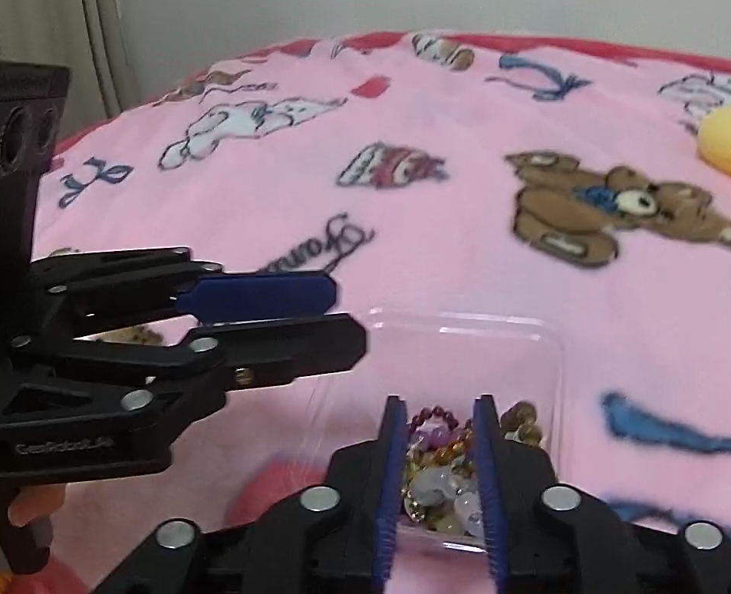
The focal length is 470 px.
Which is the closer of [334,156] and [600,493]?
[600,493]

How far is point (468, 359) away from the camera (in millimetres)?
263

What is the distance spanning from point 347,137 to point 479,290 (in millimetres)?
317

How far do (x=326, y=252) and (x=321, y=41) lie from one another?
3.191ft

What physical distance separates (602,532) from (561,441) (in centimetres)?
16.2

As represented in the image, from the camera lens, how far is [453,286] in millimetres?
310

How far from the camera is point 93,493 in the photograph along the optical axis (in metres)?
0.23

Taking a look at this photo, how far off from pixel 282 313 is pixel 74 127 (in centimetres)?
215.8

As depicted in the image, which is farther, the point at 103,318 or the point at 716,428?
the point at 716,428

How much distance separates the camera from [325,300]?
6.90 inches

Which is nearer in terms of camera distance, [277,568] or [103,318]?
[277,568]

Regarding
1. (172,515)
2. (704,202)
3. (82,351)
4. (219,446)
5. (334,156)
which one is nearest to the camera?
(82,351)

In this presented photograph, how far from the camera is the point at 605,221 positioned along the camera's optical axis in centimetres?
33.9

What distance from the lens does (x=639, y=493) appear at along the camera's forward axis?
7.12 inches

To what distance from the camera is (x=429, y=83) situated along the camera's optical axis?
2.182ft

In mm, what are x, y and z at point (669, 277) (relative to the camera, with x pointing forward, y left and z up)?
(281, -211, 14)

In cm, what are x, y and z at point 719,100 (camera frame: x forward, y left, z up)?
(54.6, -55.0, 32.0)

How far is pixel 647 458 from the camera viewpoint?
0.633ft

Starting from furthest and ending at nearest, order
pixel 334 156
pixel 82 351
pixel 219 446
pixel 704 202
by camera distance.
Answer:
pixel 334 156 > pixel 704 202 > pixel 219 446 > pixel 82 351

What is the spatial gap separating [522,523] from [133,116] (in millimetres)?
998

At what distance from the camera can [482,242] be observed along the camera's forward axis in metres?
0.34

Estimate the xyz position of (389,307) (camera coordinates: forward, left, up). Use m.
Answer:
(0.305, -0.015, -0.007)

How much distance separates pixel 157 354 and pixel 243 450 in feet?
0.47
